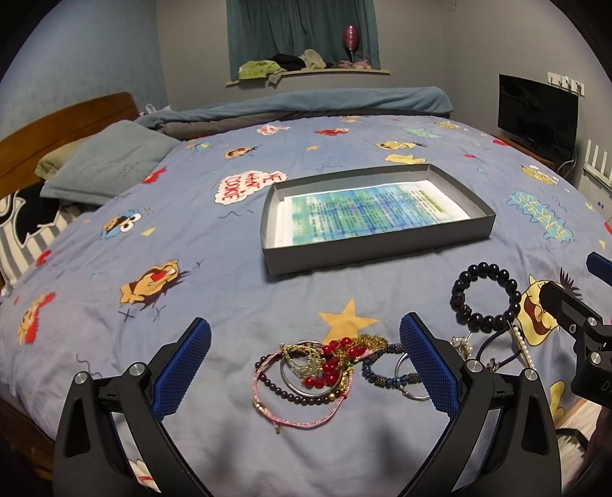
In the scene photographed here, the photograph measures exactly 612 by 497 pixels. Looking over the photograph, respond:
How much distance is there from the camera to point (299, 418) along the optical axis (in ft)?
0.487

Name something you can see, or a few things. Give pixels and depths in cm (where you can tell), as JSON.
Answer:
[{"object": "bedspread", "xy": [214, 298], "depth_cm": 23.5}, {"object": "dark blue beaded bracelet", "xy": [386, 370]}]

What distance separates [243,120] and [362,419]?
126.6 centimetres

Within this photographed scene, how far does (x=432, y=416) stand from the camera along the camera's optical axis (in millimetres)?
133

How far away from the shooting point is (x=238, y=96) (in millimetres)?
1887

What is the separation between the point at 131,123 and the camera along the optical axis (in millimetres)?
854

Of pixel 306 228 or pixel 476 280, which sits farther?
pixel 306 228

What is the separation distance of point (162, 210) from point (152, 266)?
0.631 ft

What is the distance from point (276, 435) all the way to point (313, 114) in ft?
4.210

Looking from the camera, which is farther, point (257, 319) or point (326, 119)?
point (326, 119)

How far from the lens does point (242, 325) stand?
208 mm

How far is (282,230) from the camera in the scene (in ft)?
1.078

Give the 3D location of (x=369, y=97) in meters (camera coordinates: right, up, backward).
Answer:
(0.340, 0.833, -1.037)

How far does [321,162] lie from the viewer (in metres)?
0.528

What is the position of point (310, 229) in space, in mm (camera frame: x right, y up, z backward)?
(5, 32, -320)

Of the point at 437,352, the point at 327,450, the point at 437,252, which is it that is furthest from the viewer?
the point at 437,252

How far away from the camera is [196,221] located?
0.384 meters

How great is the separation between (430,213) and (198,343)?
0.334 meters
